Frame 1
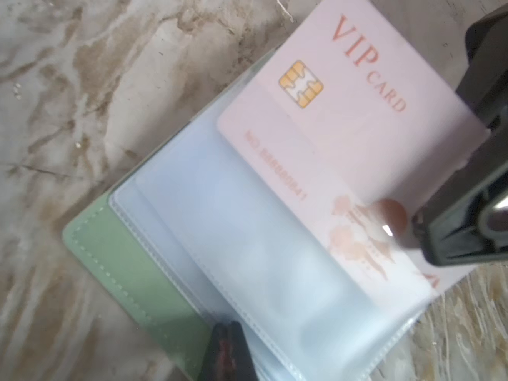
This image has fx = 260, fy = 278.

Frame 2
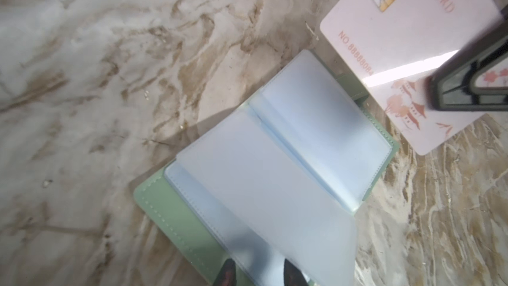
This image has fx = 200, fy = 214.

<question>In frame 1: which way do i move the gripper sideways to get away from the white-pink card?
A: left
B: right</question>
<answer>A</answer>
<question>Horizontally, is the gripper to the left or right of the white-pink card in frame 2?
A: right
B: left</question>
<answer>B</answer>
